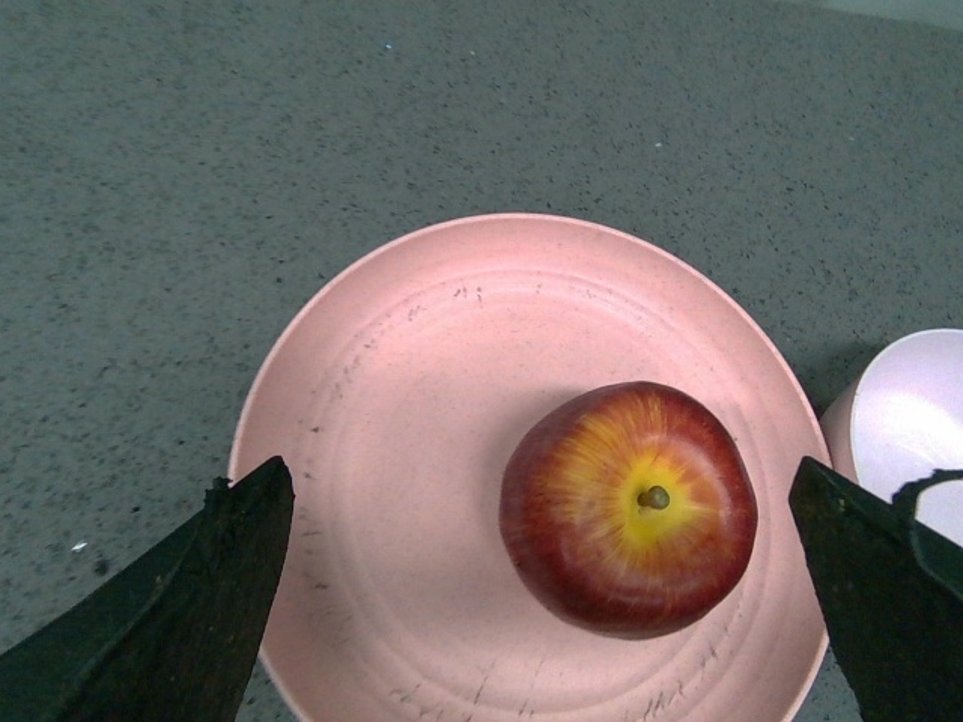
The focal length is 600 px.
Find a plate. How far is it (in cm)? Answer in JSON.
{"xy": [399, 390], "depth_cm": 24.3}
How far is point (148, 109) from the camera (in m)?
0.29
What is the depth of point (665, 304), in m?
0.26
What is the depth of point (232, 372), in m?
0.24
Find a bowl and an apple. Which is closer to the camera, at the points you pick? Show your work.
Bowl: at (894, 424), depth ≈ 27.5 cm
Apple: at (629, 515), depth ≈ 16.8 cm
Compare the depths: 16.8 < 27.5
Closer: apple
